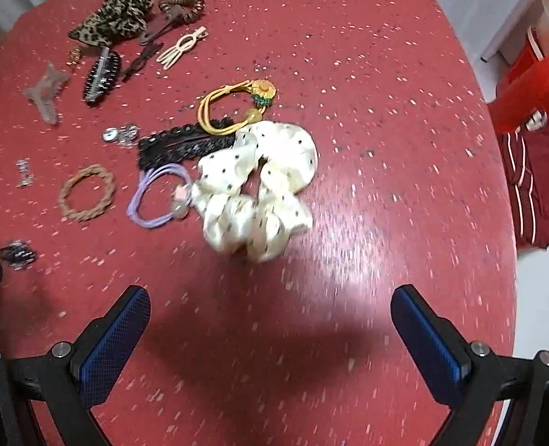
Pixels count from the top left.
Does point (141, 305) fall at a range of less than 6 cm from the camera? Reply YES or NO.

NO

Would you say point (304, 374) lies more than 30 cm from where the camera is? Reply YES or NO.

NO

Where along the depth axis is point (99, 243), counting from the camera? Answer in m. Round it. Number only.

0.20

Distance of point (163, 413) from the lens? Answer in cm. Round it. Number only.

17

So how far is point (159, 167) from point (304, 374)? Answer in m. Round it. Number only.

0.18

